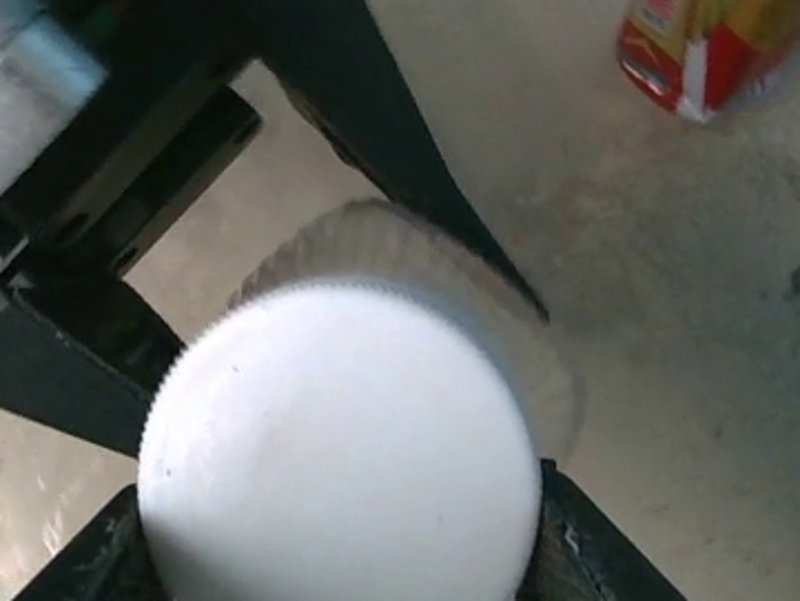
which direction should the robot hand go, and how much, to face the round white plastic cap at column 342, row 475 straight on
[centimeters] left 0.0 centimeters, up 1.5 centimeters
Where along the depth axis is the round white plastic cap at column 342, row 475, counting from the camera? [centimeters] 8.1 centimeters
